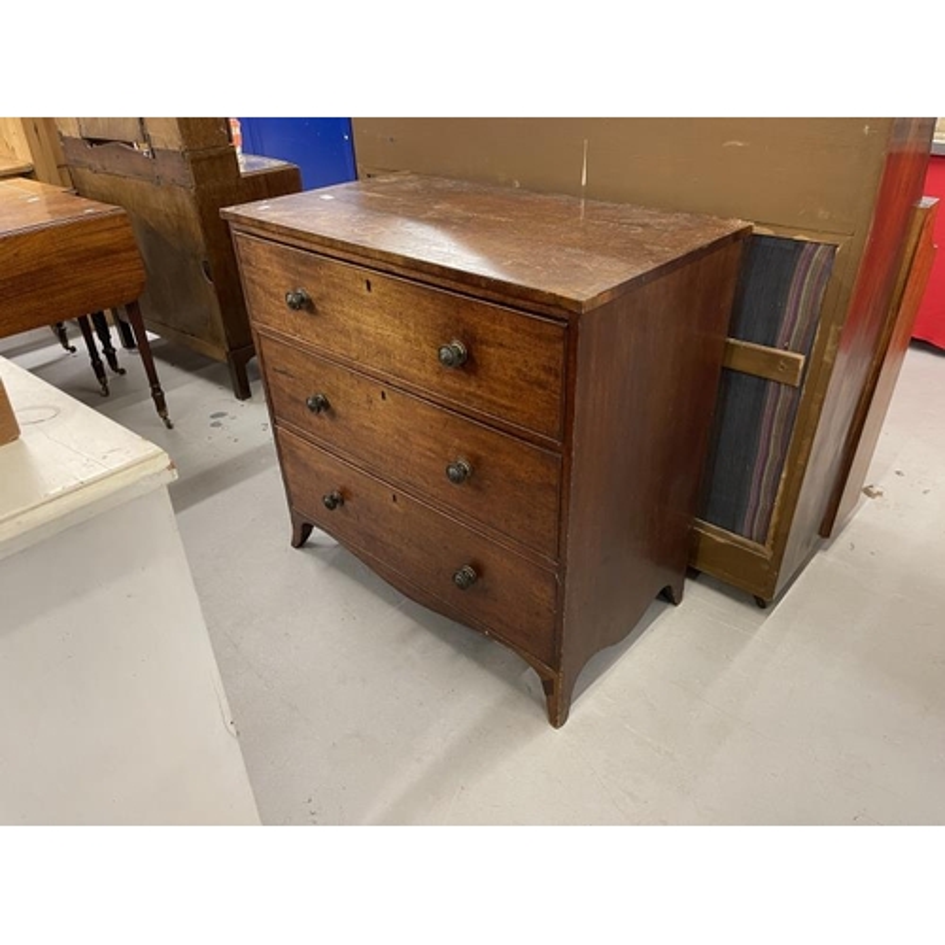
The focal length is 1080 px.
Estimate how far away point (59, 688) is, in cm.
155.3
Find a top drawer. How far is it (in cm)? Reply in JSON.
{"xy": [411, 333], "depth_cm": 210.8}
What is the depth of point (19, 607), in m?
1.477
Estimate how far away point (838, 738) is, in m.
2.315
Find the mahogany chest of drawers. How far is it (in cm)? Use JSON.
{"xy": [496, 394], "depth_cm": 201.3}
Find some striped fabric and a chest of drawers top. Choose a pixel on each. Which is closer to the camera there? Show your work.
Striped fabric: at (758, 399), depth ≈ 241.1 cm
Chest of drawers top: at (488, 239), depth ≈ 209.0 cm
Comparison: 209.0 < 241.1
Closer to the camera: chest of drawers top
